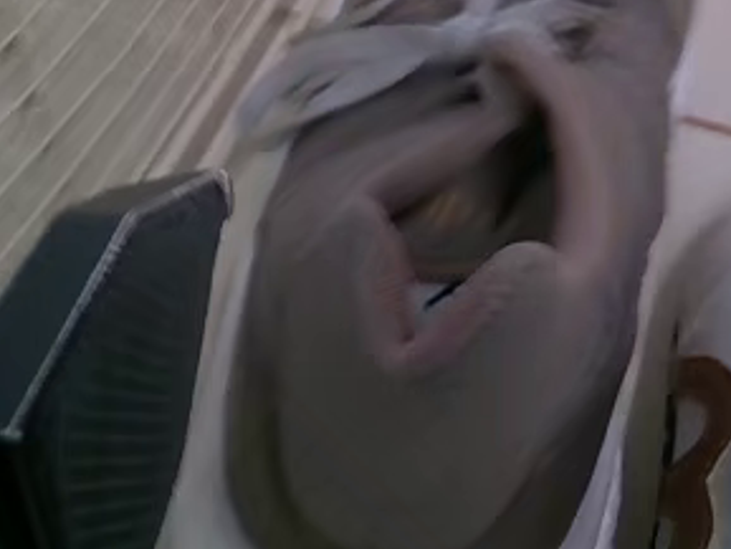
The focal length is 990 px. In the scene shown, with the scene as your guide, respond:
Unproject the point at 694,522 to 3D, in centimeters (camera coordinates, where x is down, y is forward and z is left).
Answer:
(4.2, 16.5, -5.6)

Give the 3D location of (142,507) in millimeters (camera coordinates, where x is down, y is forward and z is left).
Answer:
(18, 80, 17)

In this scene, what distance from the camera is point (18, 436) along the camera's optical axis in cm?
6.2

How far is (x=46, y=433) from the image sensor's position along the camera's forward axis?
0.065 meters

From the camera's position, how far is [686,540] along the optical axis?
165mm

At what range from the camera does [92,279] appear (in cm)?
7.2

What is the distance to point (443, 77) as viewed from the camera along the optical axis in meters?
0.150

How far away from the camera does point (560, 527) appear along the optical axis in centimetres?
13.5

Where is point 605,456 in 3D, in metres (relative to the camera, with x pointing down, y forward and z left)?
(0.027, 0.148, -0.036)

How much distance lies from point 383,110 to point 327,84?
1.4 centimetres

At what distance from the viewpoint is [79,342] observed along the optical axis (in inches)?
2.72

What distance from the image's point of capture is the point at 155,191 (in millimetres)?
92

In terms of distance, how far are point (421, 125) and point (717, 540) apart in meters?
0.085

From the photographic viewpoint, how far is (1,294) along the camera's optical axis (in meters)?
0.072
